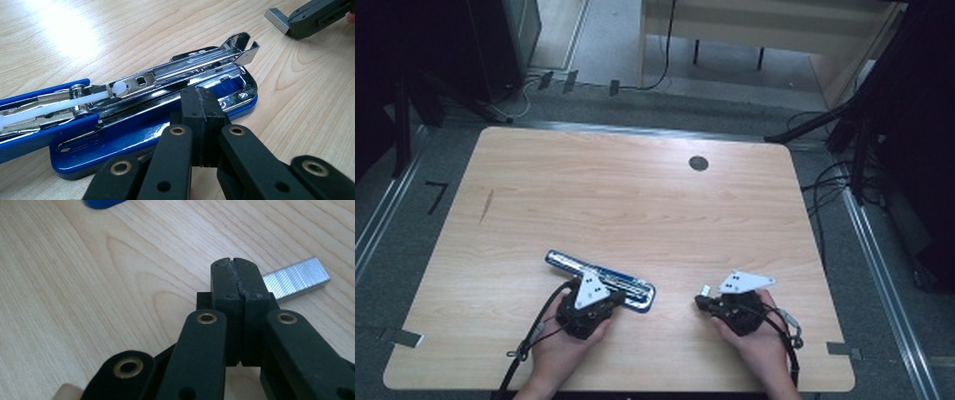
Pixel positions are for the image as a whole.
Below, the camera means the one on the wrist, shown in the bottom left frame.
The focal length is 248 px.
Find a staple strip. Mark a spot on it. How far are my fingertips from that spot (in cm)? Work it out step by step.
Where the fingertips would meet: at (231, 281), depth ≈ 11.2 cm
Staple strip: at (298, 277), depth ≈ 10.7 cm
Forward = object depth − fingertip depth = 10.7 − 11.2 = -0.5 cm
Right of the fingertips ≈ 2.9 cm
Down from the fingertips ≈ -0.2 cm
Total distance = √(forward² + right² + down²) = √((-0.5)² + 2.9² + (-0.2)²) = 2.9 cm
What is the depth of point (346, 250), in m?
0.118
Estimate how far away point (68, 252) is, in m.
0.137
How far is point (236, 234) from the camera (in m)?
0.129
